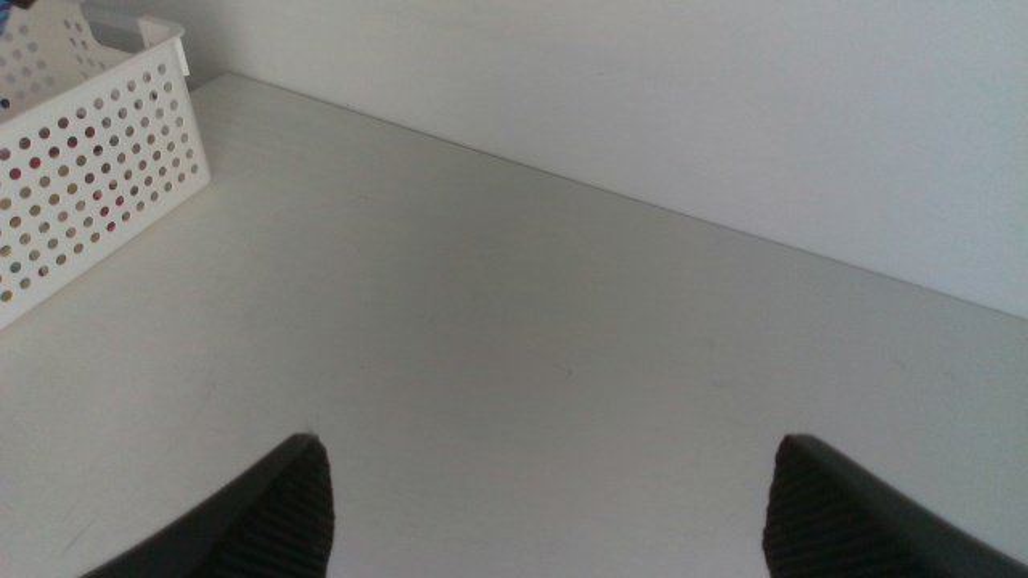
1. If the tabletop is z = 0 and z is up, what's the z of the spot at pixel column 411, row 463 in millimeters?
Around 0 mm.
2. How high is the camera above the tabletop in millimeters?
Around 386 mm.
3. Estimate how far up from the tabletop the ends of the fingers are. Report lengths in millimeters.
Around 283 mm.
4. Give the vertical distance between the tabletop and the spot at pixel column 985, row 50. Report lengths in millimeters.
Around 195 mm.
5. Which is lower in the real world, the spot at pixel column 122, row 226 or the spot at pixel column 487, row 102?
The spot at pixel column 122, row 226.
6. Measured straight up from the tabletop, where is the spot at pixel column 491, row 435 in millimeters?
Around 0 mm.
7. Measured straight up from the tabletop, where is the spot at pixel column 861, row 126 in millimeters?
Around 126 mm.
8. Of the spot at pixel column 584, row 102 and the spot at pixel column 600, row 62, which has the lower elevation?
The spot at pixel column 584, row 102.
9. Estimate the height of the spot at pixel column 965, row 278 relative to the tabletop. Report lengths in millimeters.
Around 22 mm.
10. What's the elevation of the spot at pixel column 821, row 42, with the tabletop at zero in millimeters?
Around 180 mm.
